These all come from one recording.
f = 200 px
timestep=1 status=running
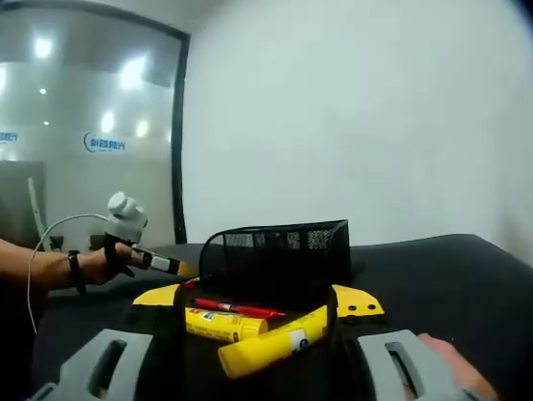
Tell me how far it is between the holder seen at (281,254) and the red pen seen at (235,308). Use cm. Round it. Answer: 12
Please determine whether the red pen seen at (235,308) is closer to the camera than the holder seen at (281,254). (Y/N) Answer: Y
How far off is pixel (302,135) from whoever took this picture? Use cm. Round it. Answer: 64
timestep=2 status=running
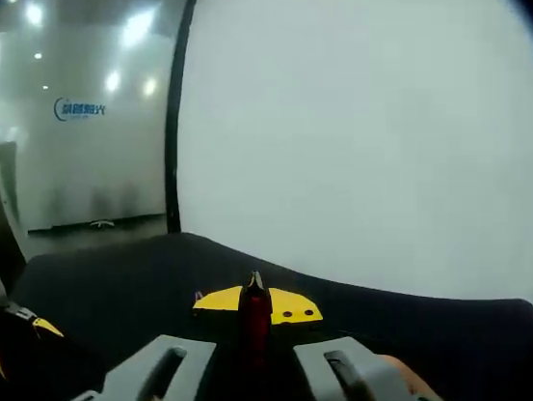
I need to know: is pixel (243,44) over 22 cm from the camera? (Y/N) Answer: Y
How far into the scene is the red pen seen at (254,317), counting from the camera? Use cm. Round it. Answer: 10
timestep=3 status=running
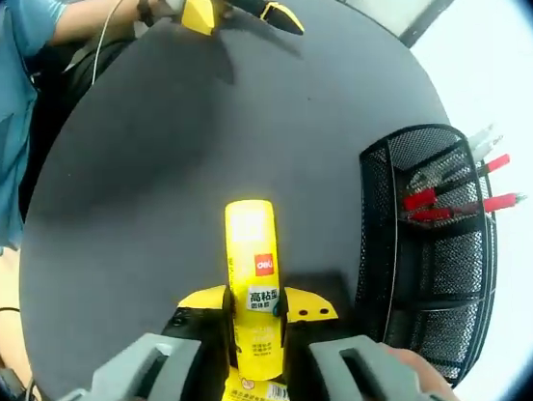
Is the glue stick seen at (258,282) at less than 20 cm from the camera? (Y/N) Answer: Y
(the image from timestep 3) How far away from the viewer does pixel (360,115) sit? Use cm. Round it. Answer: 21
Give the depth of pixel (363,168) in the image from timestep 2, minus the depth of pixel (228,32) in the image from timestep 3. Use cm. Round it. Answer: 17
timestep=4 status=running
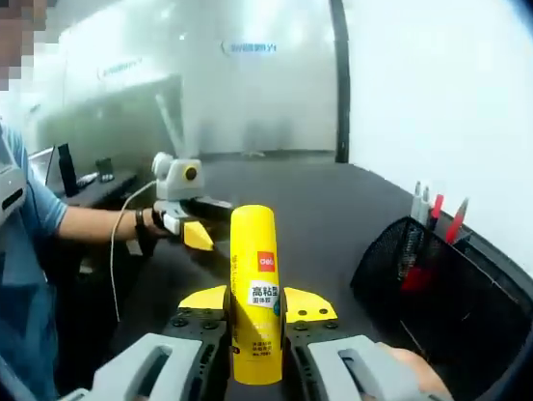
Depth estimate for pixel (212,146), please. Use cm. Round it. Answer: 86
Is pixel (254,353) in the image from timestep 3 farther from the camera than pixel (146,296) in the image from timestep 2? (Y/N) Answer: N
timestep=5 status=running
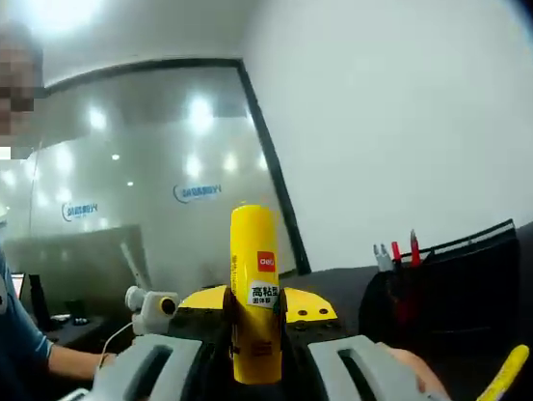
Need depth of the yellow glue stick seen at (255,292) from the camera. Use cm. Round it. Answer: 11
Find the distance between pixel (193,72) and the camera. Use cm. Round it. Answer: 116
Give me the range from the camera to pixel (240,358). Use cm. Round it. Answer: 9
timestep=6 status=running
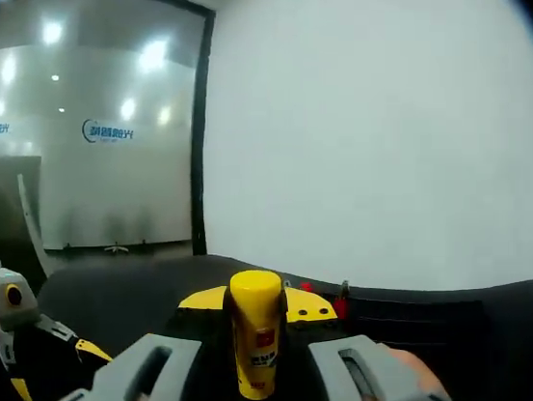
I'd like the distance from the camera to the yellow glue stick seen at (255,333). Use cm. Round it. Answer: 10
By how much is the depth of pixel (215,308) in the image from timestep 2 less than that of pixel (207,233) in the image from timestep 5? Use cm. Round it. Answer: 83
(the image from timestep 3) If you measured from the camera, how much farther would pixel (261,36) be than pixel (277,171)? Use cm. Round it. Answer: 5
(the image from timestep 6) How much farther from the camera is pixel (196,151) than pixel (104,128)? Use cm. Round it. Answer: 30
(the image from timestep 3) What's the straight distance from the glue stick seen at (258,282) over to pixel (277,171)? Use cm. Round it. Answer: 8
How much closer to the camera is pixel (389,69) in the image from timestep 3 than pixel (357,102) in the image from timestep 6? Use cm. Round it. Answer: 12
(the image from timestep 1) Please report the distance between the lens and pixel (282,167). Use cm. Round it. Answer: 69
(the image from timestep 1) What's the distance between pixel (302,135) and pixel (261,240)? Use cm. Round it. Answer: 44
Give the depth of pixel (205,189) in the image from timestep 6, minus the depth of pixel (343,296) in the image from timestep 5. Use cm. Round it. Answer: 42
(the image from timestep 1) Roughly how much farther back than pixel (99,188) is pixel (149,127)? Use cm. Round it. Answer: 24
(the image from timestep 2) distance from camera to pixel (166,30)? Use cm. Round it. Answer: 67
